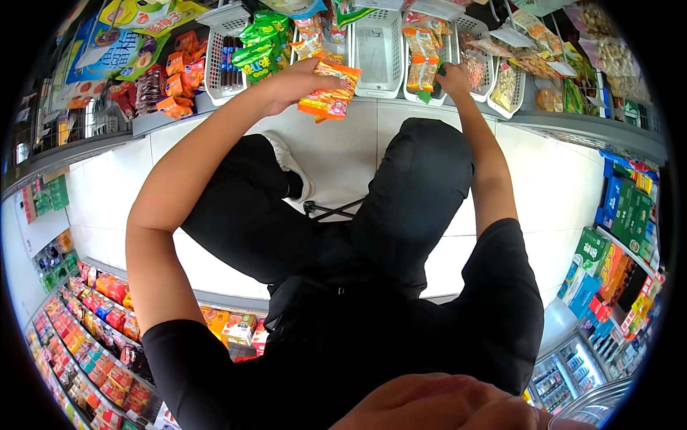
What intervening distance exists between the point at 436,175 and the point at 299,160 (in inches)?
24.12

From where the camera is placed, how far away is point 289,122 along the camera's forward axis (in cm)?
68.6

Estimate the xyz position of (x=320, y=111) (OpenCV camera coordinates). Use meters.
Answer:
(-0.028, -0.172, 0.329)

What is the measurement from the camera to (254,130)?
66.6cm

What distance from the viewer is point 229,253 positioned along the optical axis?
0.350 metres

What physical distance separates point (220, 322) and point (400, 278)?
2.705 feet

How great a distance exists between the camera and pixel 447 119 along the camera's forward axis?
664 mm

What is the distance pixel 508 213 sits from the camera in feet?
0.865

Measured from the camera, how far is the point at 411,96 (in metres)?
0.514

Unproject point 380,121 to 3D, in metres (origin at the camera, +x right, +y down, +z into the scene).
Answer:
(0.141, -0.318, 0.674)

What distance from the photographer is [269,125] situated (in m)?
0.675

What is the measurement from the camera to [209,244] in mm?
331

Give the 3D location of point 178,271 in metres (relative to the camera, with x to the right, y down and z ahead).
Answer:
(-0.194, 0.066, 0.210)

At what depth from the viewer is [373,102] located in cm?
65.0
